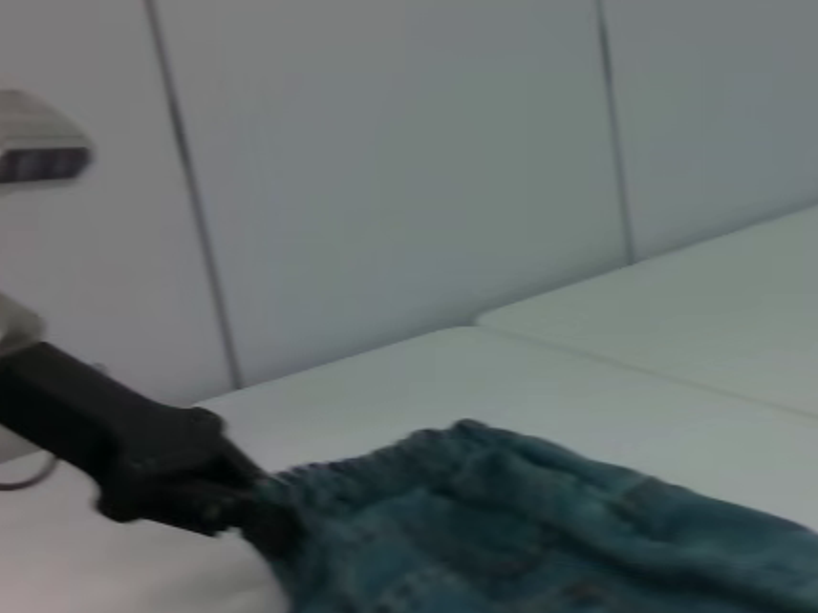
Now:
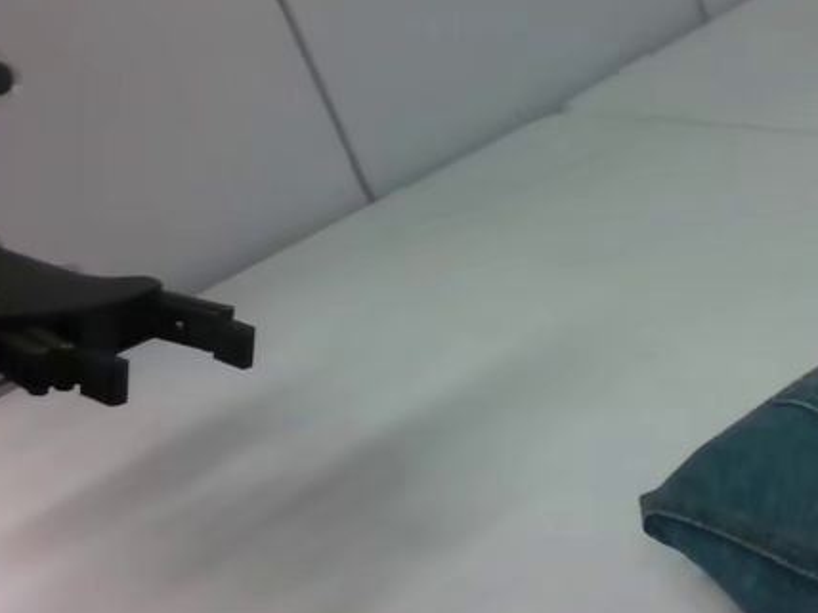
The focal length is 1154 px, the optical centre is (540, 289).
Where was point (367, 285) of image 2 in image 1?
hidden
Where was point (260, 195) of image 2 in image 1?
[111, 361]
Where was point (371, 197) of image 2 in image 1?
[239, 383]
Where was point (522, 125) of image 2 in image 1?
[423, 334]
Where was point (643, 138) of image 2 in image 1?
[545, 368]
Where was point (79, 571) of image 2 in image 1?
out of view
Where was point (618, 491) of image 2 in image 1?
out of view
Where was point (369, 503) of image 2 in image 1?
out of view
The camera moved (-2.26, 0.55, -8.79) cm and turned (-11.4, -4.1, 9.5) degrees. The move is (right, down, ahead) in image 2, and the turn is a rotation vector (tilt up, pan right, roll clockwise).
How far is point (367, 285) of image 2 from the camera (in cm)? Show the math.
In image 1: hidden, so can't triangulate
Depth ≈ 82.1 cm
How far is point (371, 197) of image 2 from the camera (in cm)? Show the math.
In image 1: (239, 383)
Lens distortion: small
Corrected for the turn = (239, 383) rotated by (11.4, 4.1, -9.5) degrees = (326, 195)
Disparity in x = 326 - 371 = -45 px
Pixels from centre = 326 - 540 = -214 px
Depth = (focal length · move right - pixels from centre · move ahead) / disparity = (1154 · (-2.26) - (-214) · (-8.79)) / (-45) = (-2608.04 - 1881.06) / (-45) = -4489.1 / (-45) = 99.8 cm
